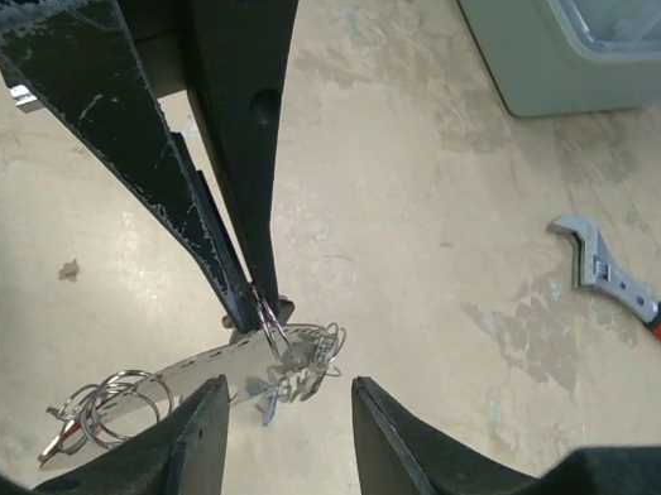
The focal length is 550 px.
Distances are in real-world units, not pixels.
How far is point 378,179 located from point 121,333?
0.811 feet

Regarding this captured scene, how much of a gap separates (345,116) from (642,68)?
26.7 centimetres

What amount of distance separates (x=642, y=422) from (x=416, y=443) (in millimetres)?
471

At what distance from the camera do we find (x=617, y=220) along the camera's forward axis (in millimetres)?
549

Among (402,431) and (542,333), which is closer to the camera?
(402,431)

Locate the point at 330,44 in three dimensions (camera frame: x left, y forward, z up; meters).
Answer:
(0.001, 0.525, 0.191)

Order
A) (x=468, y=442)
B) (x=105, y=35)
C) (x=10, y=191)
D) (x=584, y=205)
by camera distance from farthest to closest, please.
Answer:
1. (x=584, y=205)
2. (x=468, y=442)
3. (x=10, y=191)
4. (x=105, y=35)

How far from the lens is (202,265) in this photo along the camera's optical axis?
0.150m

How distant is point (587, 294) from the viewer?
1.653ft

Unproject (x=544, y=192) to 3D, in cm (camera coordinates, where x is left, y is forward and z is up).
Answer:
(-20.2, 53.4, 5.2)

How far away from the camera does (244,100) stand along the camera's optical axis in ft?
0.387

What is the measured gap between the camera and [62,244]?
0.383 meters

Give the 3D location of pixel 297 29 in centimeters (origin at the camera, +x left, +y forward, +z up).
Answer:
(3.2, 52.0, 20.4)

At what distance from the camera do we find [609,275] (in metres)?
0.504

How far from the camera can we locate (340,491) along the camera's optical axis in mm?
376

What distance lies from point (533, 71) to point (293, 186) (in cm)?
24.1

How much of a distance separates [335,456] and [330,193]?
209 millimetres

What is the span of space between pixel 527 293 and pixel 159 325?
0.310 m

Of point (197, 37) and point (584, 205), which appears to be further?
point (584, 205)

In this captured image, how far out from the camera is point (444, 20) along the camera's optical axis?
0.583m

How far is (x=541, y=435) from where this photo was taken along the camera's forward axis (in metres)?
0.439

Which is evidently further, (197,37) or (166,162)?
(166,162)

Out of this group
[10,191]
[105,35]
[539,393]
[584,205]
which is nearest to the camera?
[105,35]
